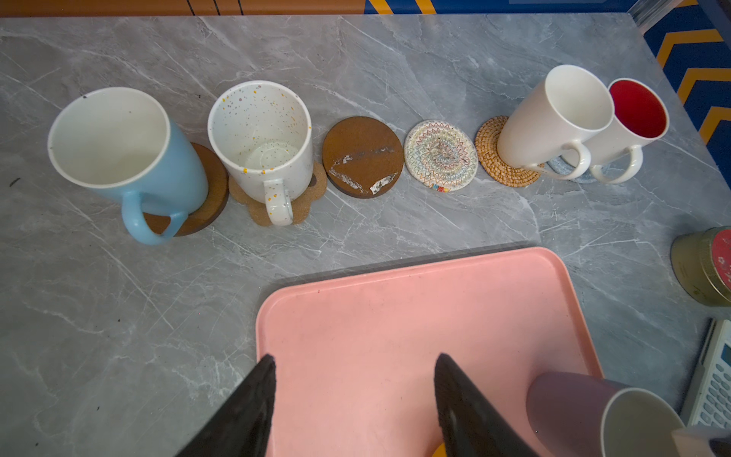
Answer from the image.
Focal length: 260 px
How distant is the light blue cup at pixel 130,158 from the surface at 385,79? 13.2 inches
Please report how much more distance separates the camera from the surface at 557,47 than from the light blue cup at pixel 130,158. 7.9 inches
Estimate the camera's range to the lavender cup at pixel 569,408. 9.4 inches
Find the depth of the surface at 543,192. 14.6 inches
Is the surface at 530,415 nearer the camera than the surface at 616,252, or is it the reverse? The surface at 530,415
